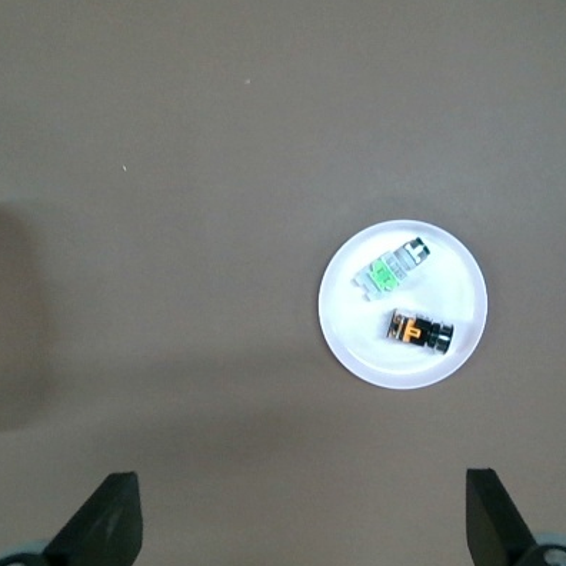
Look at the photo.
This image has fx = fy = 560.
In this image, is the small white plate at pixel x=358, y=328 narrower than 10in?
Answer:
Yes
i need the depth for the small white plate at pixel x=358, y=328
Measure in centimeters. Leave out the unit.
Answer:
62
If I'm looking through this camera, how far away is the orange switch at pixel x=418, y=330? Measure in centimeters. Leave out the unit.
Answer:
58
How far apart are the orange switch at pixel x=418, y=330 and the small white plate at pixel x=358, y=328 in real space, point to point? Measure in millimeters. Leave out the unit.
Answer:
71
